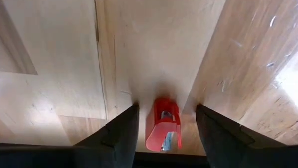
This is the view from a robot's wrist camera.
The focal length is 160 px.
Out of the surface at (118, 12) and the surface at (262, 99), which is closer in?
surface at (118, 12)
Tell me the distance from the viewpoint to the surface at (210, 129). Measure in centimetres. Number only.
8.3
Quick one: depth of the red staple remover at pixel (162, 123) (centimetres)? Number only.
8.6
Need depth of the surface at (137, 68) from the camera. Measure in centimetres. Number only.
8.2
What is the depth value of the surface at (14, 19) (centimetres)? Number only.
6.9
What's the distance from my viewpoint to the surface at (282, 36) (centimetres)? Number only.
6.8
